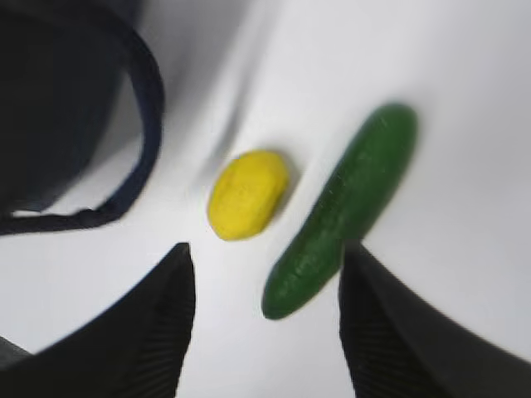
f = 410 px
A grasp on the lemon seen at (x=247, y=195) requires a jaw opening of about 0.045 m.
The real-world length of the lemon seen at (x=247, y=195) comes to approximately 0.068 m.
